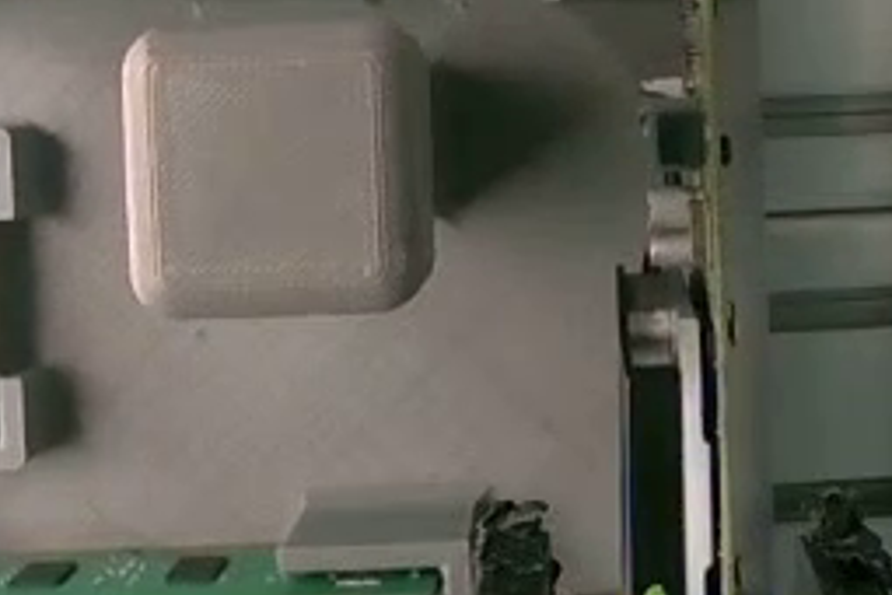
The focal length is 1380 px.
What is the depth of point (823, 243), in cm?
28.3
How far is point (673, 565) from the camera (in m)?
0.20
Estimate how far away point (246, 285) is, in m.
0.13
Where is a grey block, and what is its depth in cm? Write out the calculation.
Location: (278, 134)
Edges: (129, 170), (433, 157)
Apparent span = sqrt((433 - 129)^2 + (170 - 157)^2) = 304 px
Physical span ≈ 3.0 cm
Depth = focal length * physical span / apparent span = 1380 * 3.0 / 304 = 13.6 cm
